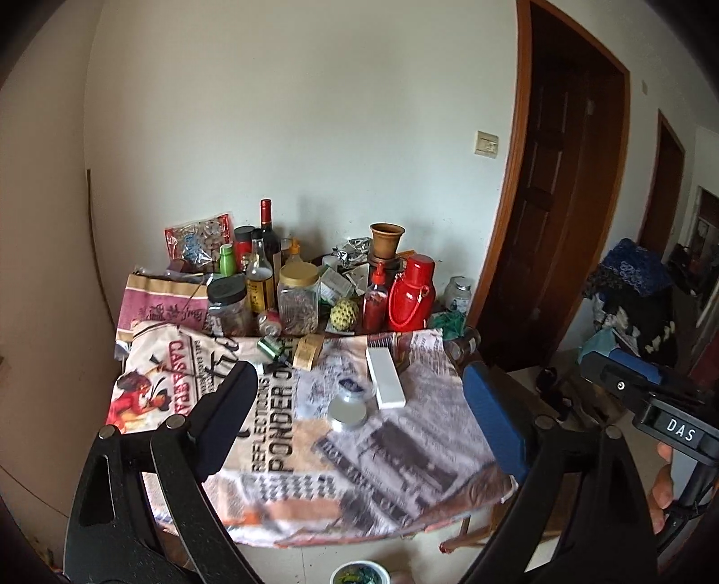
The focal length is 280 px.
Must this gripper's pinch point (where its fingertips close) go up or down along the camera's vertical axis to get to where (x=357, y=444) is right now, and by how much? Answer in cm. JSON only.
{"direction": "down", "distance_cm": 22.1}

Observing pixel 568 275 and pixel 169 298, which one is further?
pixel 568 275

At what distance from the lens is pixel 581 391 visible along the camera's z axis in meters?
1.15

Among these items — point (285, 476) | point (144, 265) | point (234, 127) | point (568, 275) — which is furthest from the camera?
point (568, 275)

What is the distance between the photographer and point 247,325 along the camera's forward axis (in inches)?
23.06

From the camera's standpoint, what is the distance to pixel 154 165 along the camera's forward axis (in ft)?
1.99

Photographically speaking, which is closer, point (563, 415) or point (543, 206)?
point (563, 415)

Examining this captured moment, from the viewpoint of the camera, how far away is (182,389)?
0.44 metres

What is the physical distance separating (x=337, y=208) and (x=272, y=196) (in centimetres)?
20.1

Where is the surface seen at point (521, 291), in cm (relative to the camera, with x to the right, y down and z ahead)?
(110.8, 0.9, 165.4)

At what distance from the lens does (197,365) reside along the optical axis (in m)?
0.50

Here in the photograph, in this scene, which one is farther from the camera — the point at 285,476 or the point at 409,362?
the point at 409,362

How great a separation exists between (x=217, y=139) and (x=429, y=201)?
681mm

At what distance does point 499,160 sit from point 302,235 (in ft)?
2.34

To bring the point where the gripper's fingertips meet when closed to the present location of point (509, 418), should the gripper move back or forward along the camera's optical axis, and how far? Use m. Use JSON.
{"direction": "back", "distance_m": 0.059}

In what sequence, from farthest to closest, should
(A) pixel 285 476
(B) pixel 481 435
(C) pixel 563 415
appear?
(C) pixel 563 415 > (B) pixel 481 435 > (A) pixel 285 476

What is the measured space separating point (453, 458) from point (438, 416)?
0.309 ft

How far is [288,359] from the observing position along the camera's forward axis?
0.54 meters

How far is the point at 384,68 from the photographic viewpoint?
0.60 meters

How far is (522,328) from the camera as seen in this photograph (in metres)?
1.69

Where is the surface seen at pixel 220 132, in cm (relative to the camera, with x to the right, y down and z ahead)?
(-39.2, -44.7, 61.8)

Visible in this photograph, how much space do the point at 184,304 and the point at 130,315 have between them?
149 mm

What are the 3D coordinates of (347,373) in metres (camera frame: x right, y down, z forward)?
(-0.025, 0.170, 0.548)

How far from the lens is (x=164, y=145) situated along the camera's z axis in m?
0.58

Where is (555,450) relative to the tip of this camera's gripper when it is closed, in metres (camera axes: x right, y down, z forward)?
(0.055, 0.010, -0.078)

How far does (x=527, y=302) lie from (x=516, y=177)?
3.632 ft

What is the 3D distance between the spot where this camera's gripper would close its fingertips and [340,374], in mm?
435
